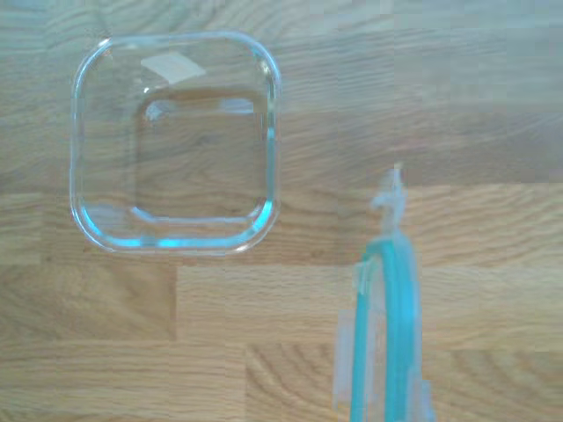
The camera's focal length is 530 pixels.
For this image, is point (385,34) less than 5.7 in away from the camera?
No
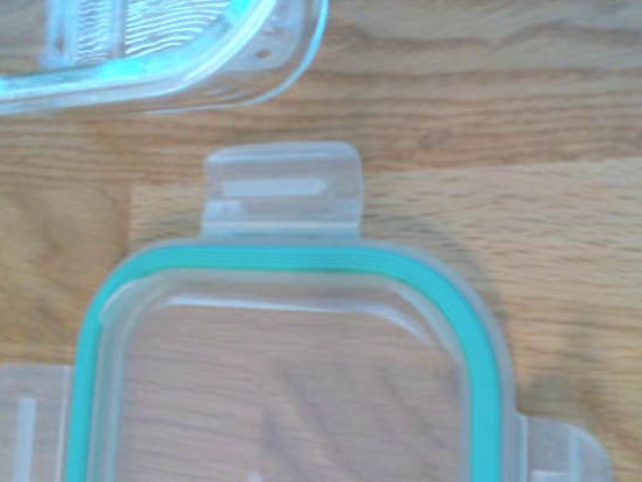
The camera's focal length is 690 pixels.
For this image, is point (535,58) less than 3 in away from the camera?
No
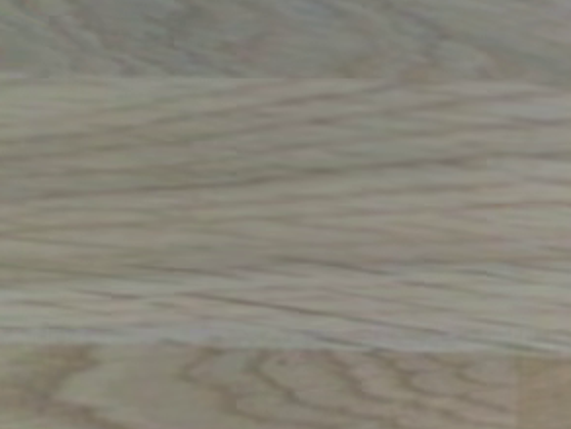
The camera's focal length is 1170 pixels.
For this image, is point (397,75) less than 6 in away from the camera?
No
